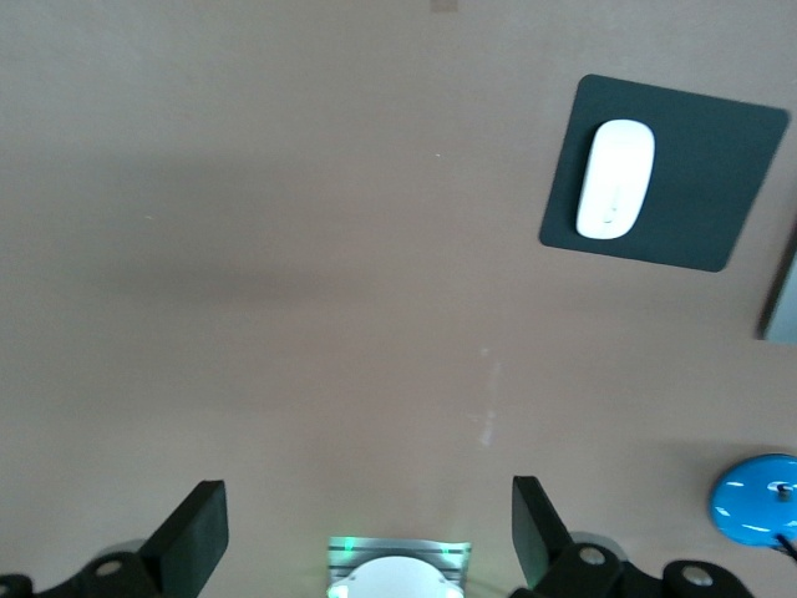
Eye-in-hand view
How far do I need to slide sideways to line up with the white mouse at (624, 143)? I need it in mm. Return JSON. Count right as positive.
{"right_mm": 214}
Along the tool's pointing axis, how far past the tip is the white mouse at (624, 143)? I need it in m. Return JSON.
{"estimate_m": 0.294}
